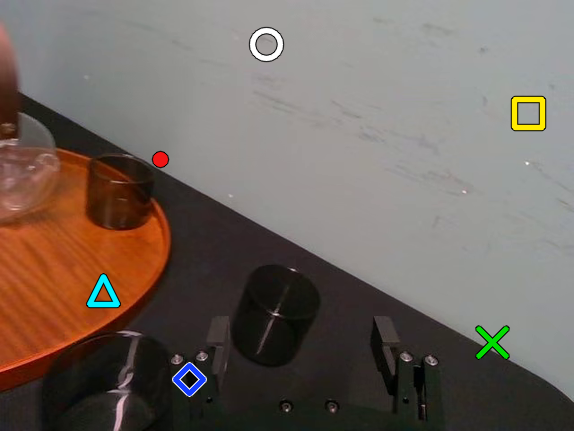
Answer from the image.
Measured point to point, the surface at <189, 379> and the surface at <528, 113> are 40.0 centimetres apart.
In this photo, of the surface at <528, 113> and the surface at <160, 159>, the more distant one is the surface at <160, 159>.
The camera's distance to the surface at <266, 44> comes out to 43.7 centimetres.
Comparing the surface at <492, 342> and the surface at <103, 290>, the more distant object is the surface at <492, 342>.
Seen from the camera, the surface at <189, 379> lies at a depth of 14.7 centimetres.
